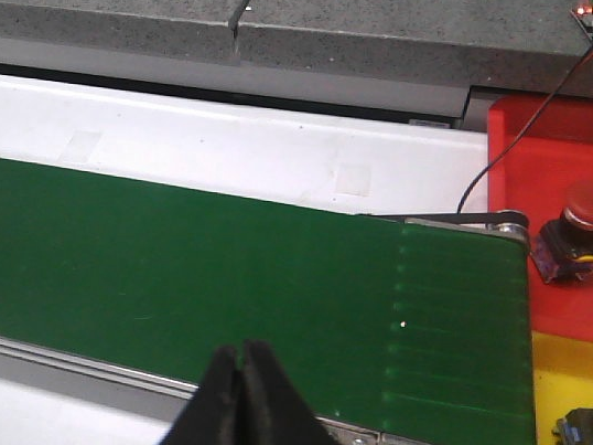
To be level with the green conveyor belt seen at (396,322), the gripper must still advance 0.19 meters.
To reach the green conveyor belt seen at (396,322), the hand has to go right.
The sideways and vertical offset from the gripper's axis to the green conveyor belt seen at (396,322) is 0.09 meters right and 0.09 meters down.
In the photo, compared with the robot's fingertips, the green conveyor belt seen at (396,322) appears higher.
